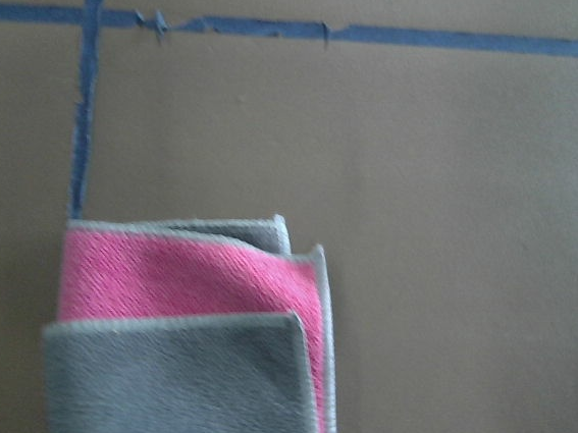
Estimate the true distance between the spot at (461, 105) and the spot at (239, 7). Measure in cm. 13.5 cm
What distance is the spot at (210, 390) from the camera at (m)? 0.214 m
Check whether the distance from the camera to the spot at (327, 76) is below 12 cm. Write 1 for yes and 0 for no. 0
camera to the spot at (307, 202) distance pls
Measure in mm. 252 mm
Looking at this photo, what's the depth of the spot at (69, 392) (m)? 0.205 m
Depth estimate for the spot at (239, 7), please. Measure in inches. 10.5 in
